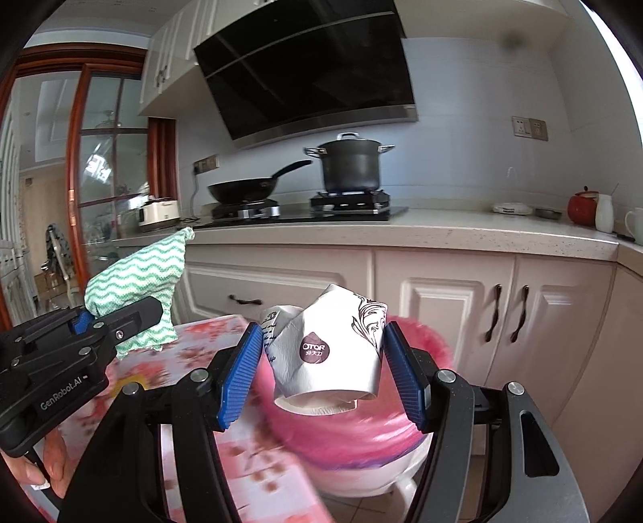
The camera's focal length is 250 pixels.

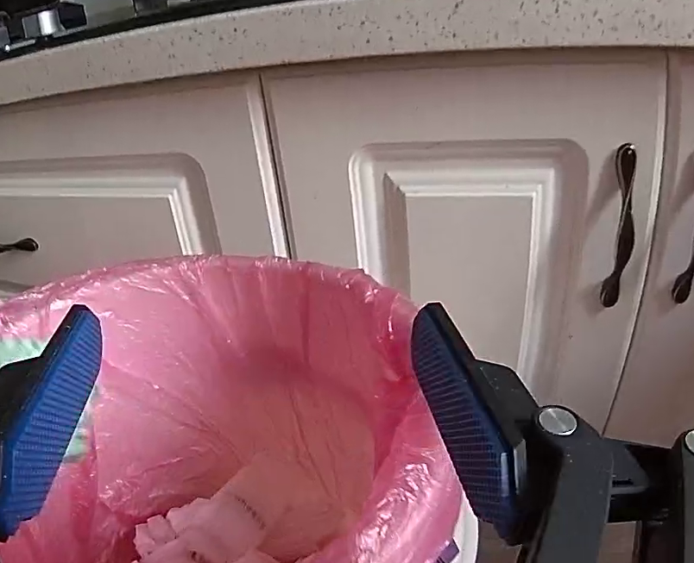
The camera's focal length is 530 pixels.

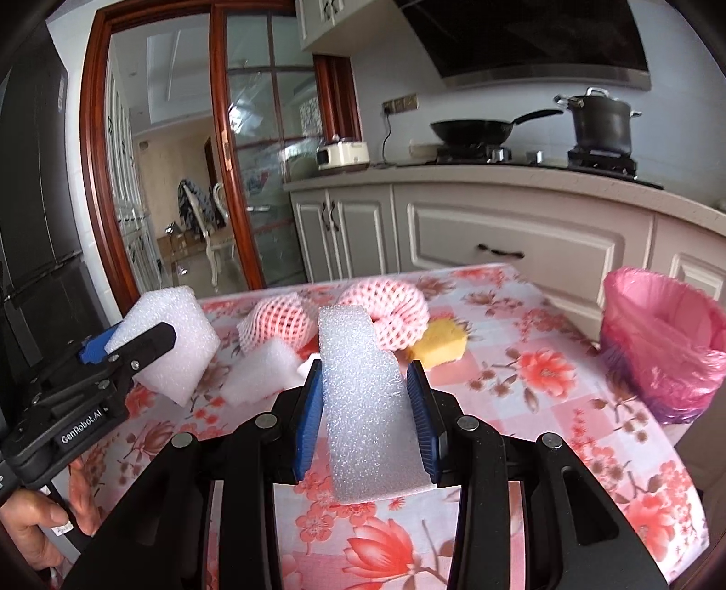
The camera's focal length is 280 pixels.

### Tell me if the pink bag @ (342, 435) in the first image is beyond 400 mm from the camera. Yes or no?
no

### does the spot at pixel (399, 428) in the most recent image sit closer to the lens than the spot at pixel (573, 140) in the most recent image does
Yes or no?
yes

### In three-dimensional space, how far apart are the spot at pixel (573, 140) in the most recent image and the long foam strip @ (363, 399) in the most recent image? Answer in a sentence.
The straight-line distance between the spot at pixel (573, 140) in the most recent image and the long foam strip @ (363, 399) in the most recent image is 1203 mm.

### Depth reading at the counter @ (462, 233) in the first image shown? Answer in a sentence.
The z-distance from the camera to the counter @ (462, 233) in the first image shown is 385 mm.

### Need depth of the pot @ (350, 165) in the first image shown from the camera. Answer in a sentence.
The z-distance from the camera to the pot @ (350, 165) in the first image shown is 682 mm.

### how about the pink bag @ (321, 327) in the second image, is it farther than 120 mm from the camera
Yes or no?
yes

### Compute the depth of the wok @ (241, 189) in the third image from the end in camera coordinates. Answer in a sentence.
The wok @ (241, 189) in the third image from the end lies at roughly 865 mm from the camera.

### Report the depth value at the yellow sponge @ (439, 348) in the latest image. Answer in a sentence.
The camera is separated from the yellow sponge @ (439, 348) in the latest image by 292 mm.

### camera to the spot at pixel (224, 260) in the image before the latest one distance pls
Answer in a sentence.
The spot at pixel (224, 260) in the image before the latest one appears at a camera distance of 301 mm.

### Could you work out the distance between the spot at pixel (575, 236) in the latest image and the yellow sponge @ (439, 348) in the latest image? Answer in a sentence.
The segment joining the spot at pixel (575, 236) in the latest image and the yellow sponge @ (439, 348) in the latest image has a length of 456 mm.

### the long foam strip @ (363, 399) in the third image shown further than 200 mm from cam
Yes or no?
no

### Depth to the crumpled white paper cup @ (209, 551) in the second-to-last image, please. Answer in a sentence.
The image puts the crumpled white paper cup @ (209, 551) in the second-to-last image at a depth of 306 mm.

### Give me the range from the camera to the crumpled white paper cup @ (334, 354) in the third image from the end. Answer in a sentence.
The crumpled white paper cup @ (334, 354) in the third image from the end sits 97 mm from the camera.

